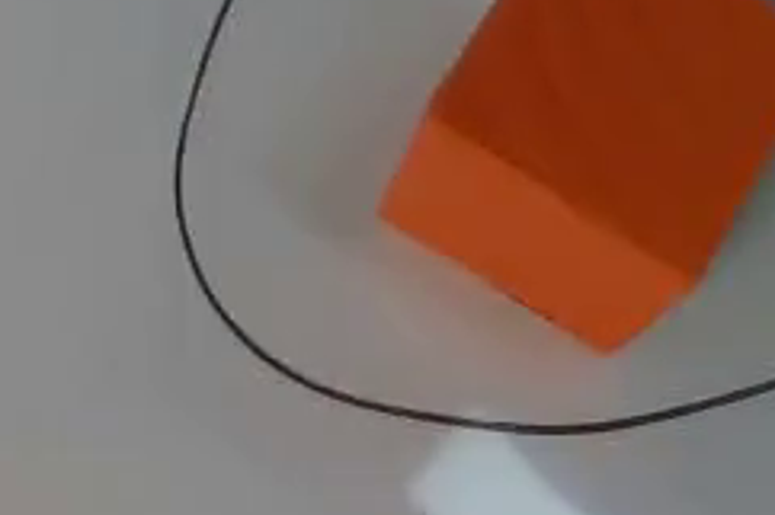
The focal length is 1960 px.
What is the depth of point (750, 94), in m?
0.307
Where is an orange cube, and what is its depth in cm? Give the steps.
Location: (626, 87)
Opposite edges: (469, 43), (737, 206)
Size in the image = √((737 − 469)² + (206 − 43)²) = 314 px
Physical size ≈ 4.8 cm
Depth = focal length × physical size / size in the image = 1960 × 4.8 / 314 = 30.0 cm
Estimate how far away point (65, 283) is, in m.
0.328
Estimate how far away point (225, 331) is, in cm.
33.3
